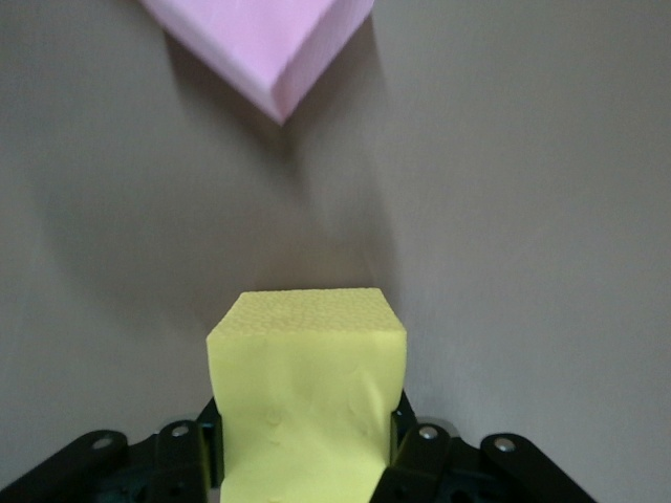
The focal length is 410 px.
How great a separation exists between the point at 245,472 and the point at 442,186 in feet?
0.447

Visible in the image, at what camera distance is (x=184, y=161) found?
6.80 inches

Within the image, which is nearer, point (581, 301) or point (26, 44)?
point (26, 44)

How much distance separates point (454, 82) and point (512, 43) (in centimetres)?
3.0

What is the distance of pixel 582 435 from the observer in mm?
205

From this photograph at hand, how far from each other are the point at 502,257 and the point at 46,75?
21.0cm

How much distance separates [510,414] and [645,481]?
8.5 cm

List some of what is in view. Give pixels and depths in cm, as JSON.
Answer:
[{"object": "pink block", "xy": [262, 42], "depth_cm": 11.3}, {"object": "yellow block", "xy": [306, 383], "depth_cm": 12.1}]

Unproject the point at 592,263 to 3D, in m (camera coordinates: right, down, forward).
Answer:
(0.121, 0.004, 0.192)

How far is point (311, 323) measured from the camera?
12.7cm

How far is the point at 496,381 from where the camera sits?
0.197m

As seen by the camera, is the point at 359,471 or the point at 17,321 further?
the point at 17,321

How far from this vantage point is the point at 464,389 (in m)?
0.197

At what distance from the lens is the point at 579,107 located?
18.1cm

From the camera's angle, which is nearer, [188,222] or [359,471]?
[359,471]

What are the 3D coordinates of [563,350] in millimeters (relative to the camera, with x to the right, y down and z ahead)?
(110, 46, 197)

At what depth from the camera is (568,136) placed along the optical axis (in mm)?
183

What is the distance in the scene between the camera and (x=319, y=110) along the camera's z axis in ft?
0.569
